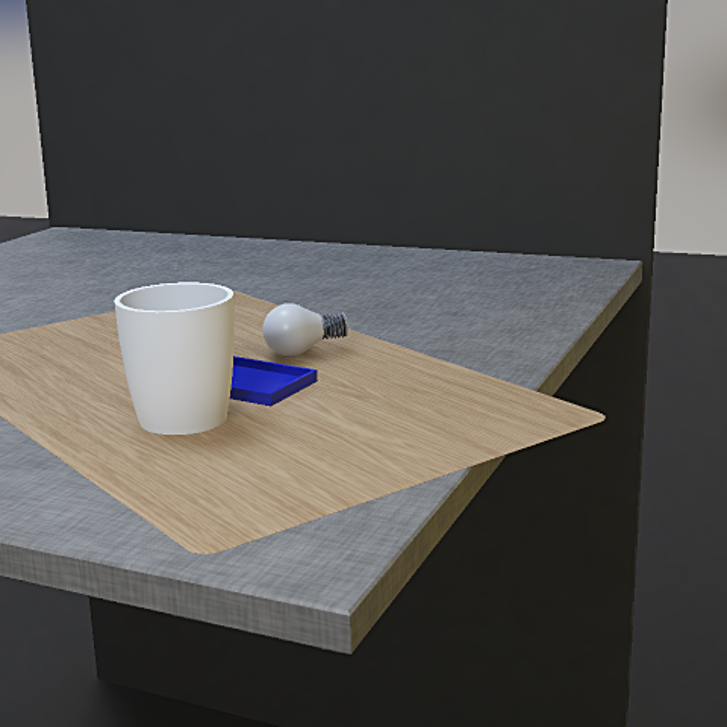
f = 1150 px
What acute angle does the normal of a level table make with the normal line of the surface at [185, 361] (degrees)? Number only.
86
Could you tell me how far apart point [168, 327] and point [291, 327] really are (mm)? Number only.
229
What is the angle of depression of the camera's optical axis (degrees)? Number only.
18
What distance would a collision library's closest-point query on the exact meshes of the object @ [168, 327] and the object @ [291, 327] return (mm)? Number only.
126
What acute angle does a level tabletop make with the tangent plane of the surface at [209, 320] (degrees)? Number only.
89
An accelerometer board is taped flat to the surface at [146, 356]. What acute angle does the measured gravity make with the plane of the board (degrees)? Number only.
4
